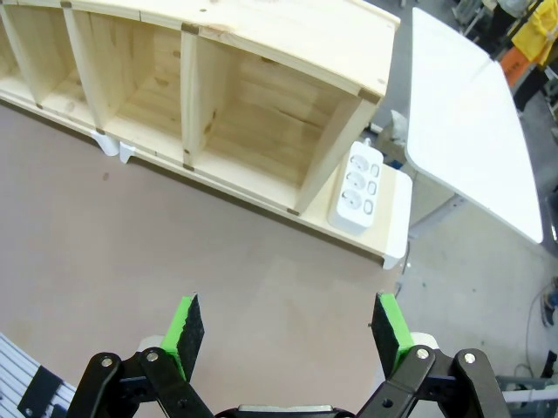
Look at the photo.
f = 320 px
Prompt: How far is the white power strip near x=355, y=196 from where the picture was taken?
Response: 529 mm.

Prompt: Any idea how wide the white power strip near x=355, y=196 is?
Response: 77 mm.

